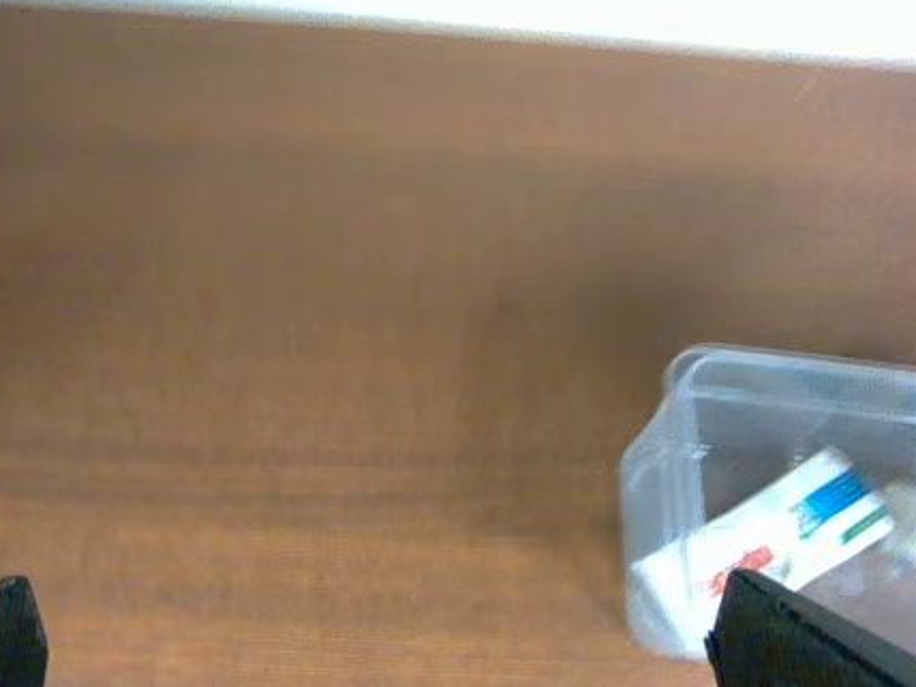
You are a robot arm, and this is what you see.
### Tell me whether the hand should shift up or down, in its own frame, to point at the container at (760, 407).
down

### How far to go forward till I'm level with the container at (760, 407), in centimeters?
22.4

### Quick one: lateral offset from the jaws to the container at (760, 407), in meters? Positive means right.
+0.183

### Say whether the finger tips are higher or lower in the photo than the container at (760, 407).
lower

